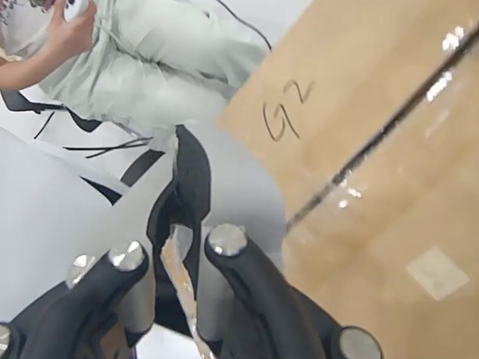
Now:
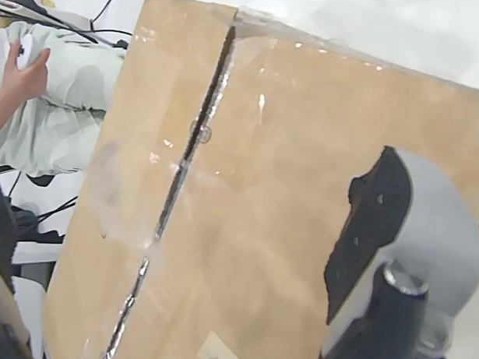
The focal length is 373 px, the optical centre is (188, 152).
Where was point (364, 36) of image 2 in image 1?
out of view
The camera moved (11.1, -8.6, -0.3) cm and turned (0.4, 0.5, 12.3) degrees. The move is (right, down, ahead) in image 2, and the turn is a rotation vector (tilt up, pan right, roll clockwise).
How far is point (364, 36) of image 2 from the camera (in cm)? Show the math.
Match in image 1: out of view, so can't triangulate
Depth by eye ≈ 29.4 cm
